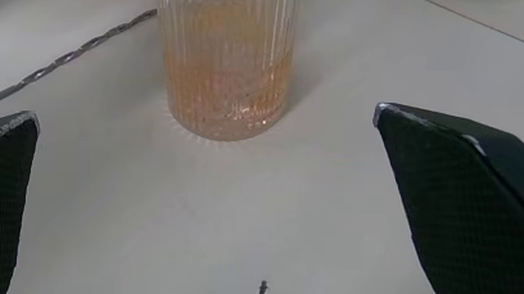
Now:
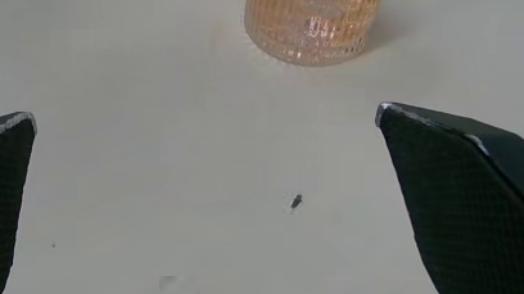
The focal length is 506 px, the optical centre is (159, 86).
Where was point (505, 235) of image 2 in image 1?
on the gripper
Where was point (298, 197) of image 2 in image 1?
[263, 283]
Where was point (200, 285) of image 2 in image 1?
out of view
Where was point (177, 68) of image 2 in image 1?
[118, 173]
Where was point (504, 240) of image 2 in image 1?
on the gripper
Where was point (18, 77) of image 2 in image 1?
out of view
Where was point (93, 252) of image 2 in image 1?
out of view
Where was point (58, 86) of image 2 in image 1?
hidden
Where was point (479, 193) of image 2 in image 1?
on the gripper
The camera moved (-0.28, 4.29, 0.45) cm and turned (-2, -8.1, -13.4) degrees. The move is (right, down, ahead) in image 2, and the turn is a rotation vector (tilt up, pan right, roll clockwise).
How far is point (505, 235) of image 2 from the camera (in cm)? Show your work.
Match in image 1: it moves with the camera, so can't triangulate
Estimated depth ≈ 6.7 cm
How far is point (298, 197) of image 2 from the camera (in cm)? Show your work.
Match in image 1: (263, 283)
Lens distortion: small
Corrected for the turn = (263, 283) rotated by (2, 8.1, 13.4) degrees = (289, 297)
Parallax in y = 297 - 197 = 100 px
Pixels from centre = 297 - 86 = 211 px
Depth = (focal length * move down - pixels from centre * move ahead) / parallax = (506 * 4.29 - 211 * 0.45) / 100 = (2170.74 - 94.95) / 100 = 2075.79 / 100 = 20.8 cm
